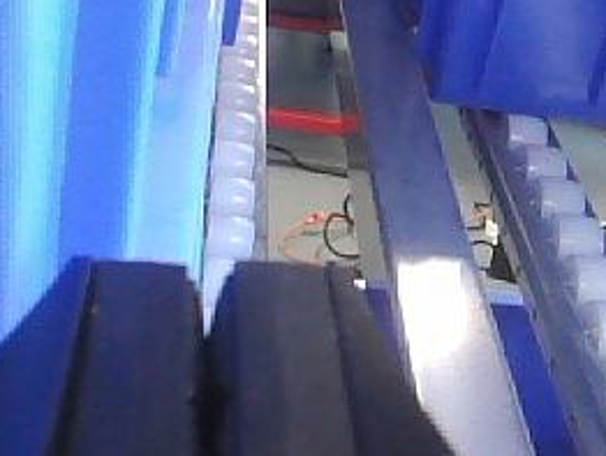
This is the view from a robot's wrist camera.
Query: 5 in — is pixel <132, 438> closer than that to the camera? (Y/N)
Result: Y
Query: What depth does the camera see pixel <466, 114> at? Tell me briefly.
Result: 27.7 in, roughly.
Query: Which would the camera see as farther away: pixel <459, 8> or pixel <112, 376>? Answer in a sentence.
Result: My answer is pixel <459, 8>.
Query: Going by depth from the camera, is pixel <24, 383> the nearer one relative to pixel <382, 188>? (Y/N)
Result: Y
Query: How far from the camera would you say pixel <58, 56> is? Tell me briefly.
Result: 6.5 in, roughly.
